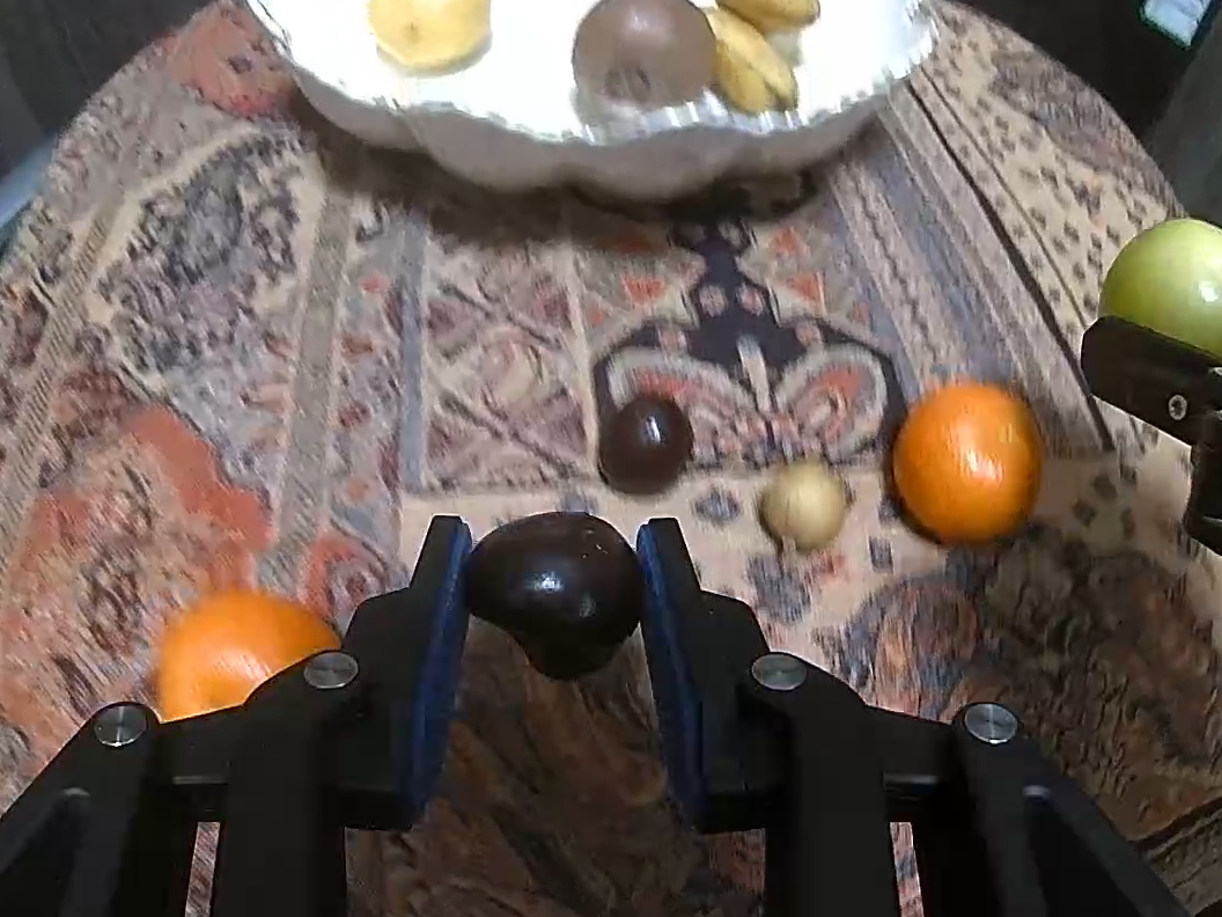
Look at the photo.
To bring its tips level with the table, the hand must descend five centimetres.
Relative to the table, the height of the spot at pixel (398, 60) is two centimetres.
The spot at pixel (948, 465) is three centimetres above the table.
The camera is eighteen centimetres above the table.
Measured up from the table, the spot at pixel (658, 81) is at four centimetres.
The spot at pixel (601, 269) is zero centimetres above the table.
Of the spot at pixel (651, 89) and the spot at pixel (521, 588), the spot at pixel (651, 89) is lower.
